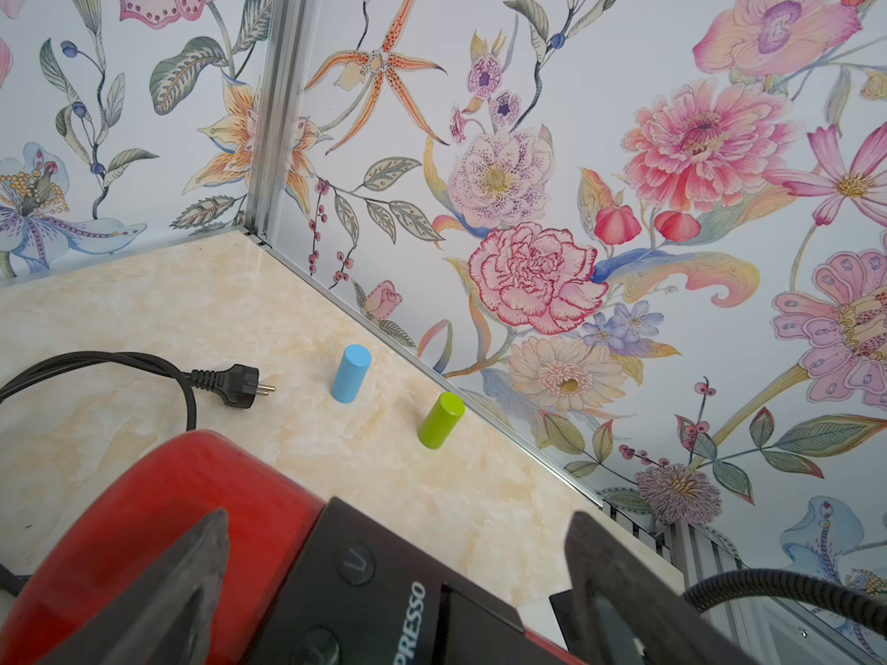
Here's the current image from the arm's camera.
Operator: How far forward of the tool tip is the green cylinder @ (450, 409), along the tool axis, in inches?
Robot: 9.6in
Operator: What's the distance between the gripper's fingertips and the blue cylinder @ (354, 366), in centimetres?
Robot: 28.6cm
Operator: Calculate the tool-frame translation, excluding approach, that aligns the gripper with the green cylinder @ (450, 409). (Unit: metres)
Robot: 0.053m to the right, 0.159m down
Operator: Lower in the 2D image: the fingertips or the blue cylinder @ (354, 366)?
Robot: the fingertips
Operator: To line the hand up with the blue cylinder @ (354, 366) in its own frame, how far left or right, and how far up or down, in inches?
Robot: 1.8in to the left, 4.6in down
